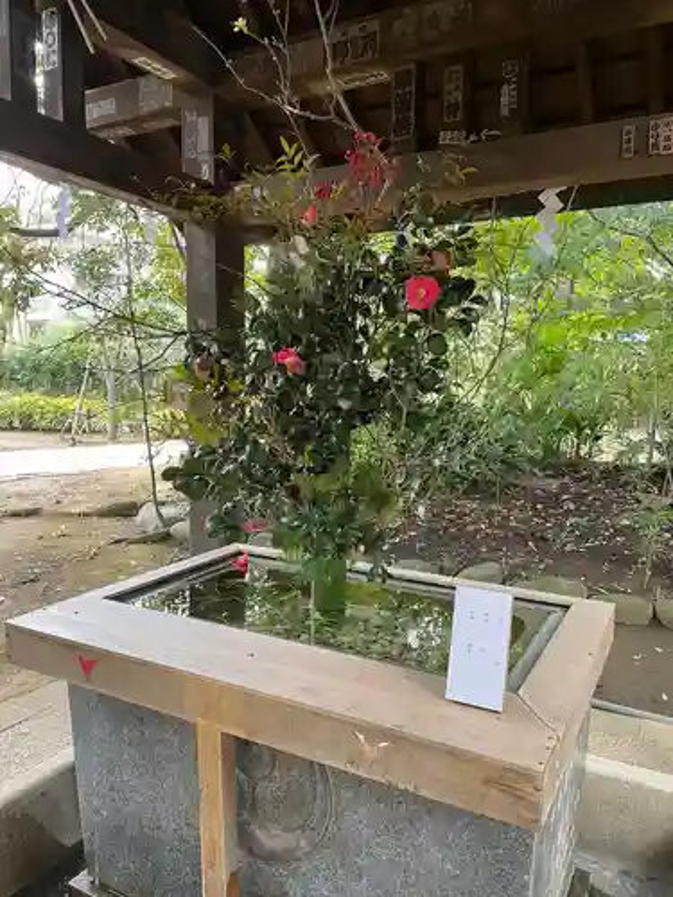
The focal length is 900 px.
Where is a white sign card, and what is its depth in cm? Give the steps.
Position in the image: (480, 648)
Edges: (476, 705), (483, 589)
Size in pixels = √((483 - 476)² + (705 - 589)²) = 116 px
Real size ≈ 20.7 cm
Distance from the camera = focal length × real size / size in pixels = 900 × 20.7 / 116 = 160.6 cm
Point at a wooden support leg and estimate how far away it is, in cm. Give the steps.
Position in the image: (214, 311)
Edges: (200, 551), (218, 228)
Size in pixels = √((218 - 200)² + (551 - 228)²) = 324 px
Real size ≈ 122.5 cm
Distance from the camera = focal length × real size / size in pixels = 900 × 122.5 / 324 = 340.3 cm
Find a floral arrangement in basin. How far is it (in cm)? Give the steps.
Position in the image: (327, 356)
Edges: (280, 546), (381, 144)
Size in pixels = √((381 - 280)² + (546 - 144)²) = 414 px
Real size ≈ 84.2 cm
Distance from the camera = focal length × real size / size in pixels = 900 × 84.2 / 414 = 183.0 cm
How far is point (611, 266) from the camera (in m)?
4.51
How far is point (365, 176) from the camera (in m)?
1.85
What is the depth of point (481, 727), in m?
1.54
